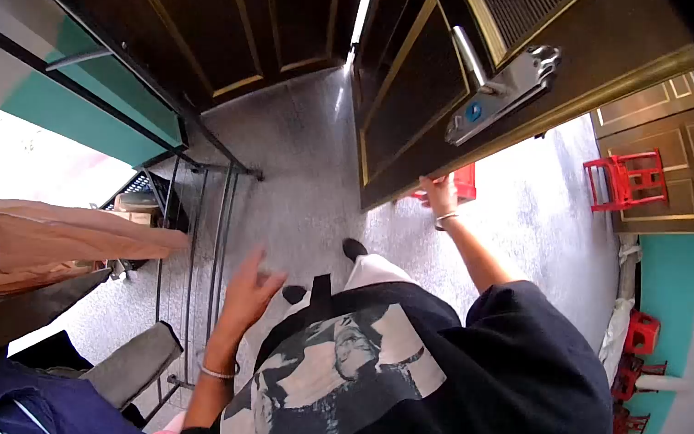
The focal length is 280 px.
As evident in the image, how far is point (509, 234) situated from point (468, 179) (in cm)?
69.1

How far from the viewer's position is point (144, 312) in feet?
3.935

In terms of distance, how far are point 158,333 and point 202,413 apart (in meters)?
0.526

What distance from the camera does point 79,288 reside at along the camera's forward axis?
0.506 metres

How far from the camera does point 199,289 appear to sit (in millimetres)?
1237

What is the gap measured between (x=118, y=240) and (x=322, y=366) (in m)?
0.472

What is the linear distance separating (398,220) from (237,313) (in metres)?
1.172

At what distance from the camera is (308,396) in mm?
206

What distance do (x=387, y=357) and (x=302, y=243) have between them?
1.183m

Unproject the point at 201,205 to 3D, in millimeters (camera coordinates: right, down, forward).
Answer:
(-705, -72, 1252)

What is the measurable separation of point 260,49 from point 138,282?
1.359 m

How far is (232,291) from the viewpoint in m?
0.357

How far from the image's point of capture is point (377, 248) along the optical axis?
142.0 cm

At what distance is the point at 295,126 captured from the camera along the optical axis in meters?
1.361

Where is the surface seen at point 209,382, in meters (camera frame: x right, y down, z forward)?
(-0.180, 0.217, 0.295)

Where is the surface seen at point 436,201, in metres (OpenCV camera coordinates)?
(0.173, -0.033, 0.529)

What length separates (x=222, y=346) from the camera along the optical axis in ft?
1.014

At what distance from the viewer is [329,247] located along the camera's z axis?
4.519 feet
